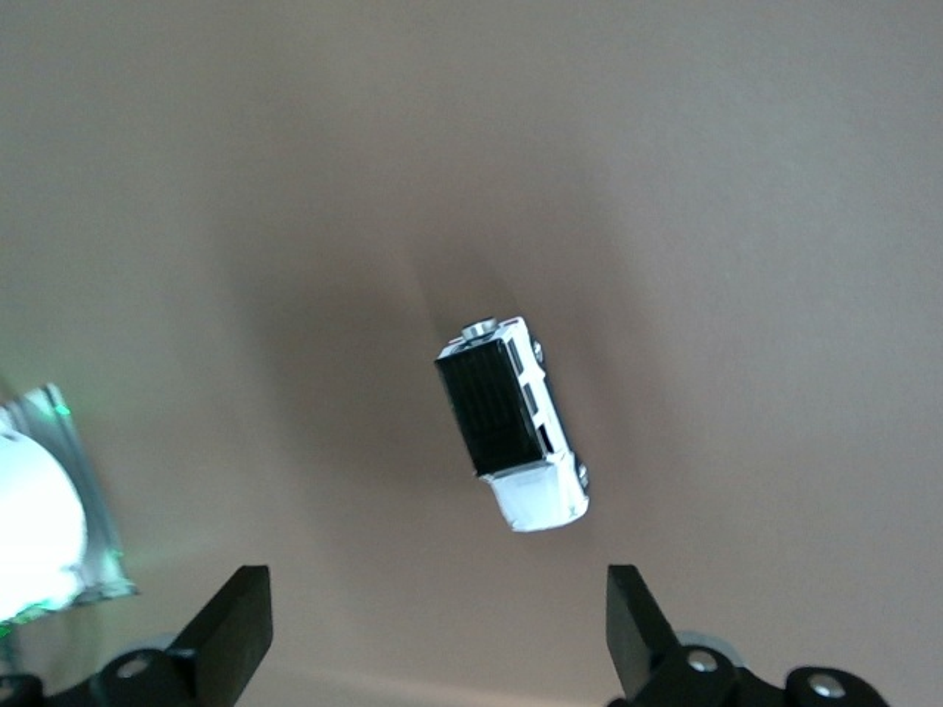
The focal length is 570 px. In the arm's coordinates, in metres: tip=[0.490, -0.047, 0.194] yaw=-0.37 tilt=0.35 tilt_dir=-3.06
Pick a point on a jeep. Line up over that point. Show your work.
Jeep: pixel (512, 444)
Going straight down, the gripper lands at: (551, 404)
Gap right in the picture: about -0.018 m
Gap up in the picture: about -0.018 m
Picture right, in the arm's axes = (cos(yaw), sin(yaw)) = (cos(-0.37), sin(-0.37)) = (0.932, -0.362)
Picture up, in the arm's axes = (-sin(yaw), cos(yaw)) = (0.362, 0.932)
Move = gap right * picture right + gap up * picture up = -0.018 * (0.932, -0.362) + (-0.018) * (0.362, 0.932) = (-0.023, -0.010) m
Target = tip + move = (0.490, -0.047) + (-0.023, -0.010) = (0.467, -0.057) m
Distance to move = sqrt((-0.023)^2 + (-0.010)^2) = 0.025 m
Lined up before moving (within 0.02 m)? 0.025 >= 0.02, so no
